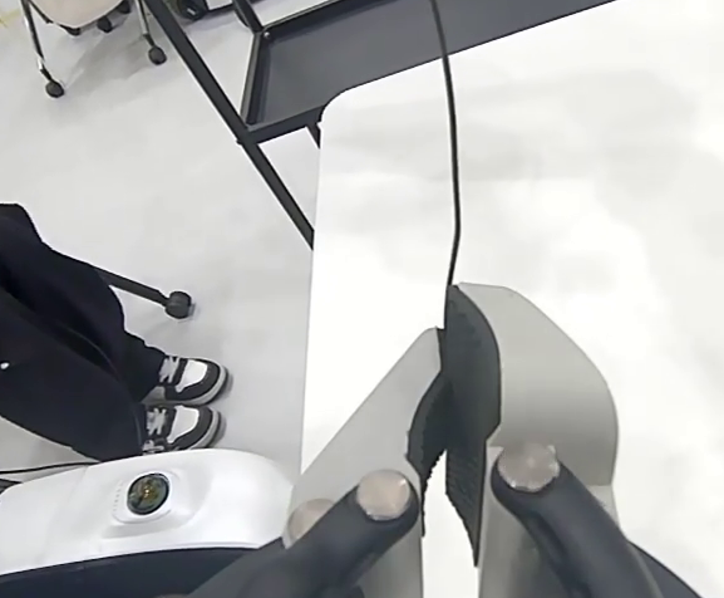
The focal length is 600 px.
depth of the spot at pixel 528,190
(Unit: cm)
39.8cm
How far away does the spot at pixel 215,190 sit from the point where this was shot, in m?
1.518m
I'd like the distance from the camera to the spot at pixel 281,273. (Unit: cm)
127.3cm
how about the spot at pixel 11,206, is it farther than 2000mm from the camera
Nope
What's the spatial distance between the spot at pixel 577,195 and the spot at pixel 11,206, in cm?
86.1cm
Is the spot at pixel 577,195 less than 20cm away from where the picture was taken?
Nope
